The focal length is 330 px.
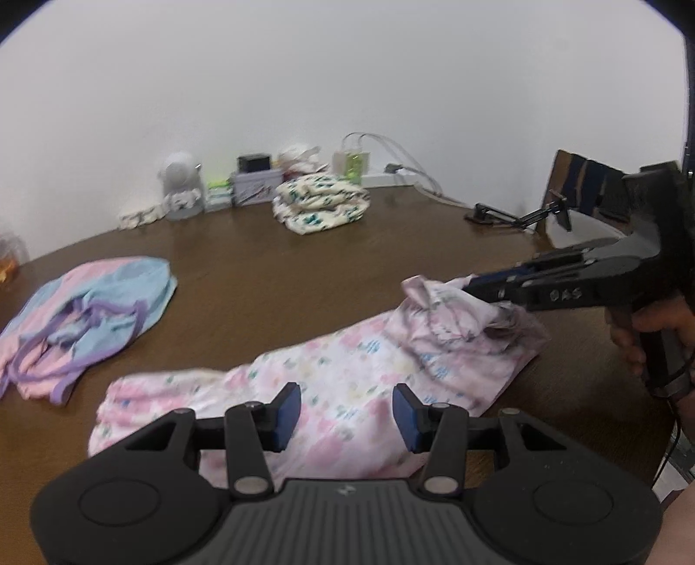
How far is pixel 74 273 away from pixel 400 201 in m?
0.590

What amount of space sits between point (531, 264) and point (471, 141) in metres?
0.795

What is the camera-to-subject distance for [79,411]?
185 mm

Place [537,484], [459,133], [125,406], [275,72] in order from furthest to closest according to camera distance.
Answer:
[459,133]
[275,72]
[125,406]
[537,484]

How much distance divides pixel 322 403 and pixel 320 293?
0.512 ft

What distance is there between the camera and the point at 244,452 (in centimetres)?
7.2

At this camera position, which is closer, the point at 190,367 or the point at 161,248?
the point at 190,367

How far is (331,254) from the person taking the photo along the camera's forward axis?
0.409 meters

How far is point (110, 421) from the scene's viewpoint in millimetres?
139

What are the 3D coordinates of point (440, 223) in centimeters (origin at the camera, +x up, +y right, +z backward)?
(15.7, 16.2, -52.9)

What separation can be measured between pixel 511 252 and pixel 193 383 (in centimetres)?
45.8

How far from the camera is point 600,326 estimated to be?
0.297 meters

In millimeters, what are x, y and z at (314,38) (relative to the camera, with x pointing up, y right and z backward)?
(599, -70, -510)

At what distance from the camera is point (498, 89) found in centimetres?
76.1

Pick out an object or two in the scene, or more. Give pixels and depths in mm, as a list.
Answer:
- tabletop [304,278]: 356 mm
- pink floral garment [330,383]: 206 mm

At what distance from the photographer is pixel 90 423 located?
0.178m

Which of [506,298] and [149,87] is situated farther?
[149,87]

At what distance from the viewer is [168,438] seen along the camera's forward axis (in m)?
0.081
